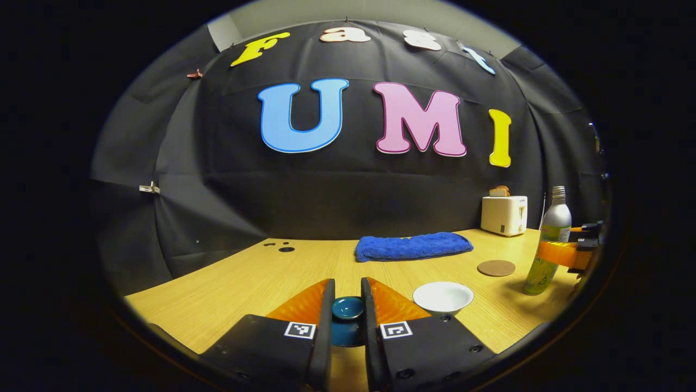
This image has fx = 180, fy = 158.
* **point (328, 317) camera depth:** 0.080m
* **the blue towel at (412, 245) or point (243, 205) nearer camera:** the blue towel at (412, 245)
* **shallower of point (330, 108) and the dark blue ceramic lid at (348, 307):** the dark blue ceramic lid at (348, 307)
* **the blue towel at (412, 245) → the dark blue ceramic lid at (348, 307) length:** 0.426m
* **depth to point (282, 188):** 0.585m
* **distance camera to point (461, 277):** 0.266m
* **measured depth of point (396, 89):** 0.499m
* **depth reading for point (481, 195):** 0.583m
